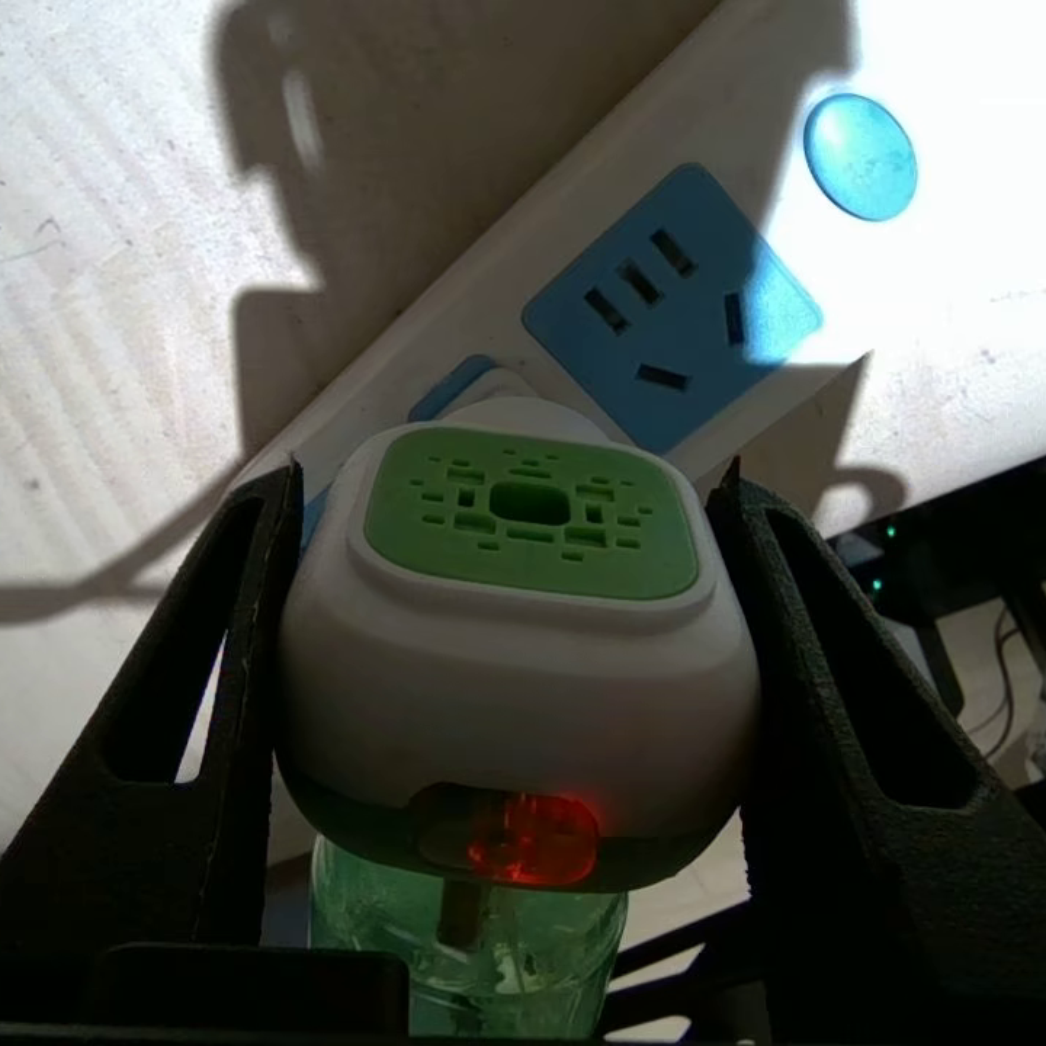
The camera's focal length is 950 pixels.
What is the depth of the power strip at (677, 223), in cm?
14.5
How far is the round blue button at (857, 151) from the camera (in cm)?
13.0
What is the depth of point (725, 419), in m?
0.149
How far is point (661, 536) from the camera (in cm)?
8.8
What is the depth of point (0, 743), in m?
0.244
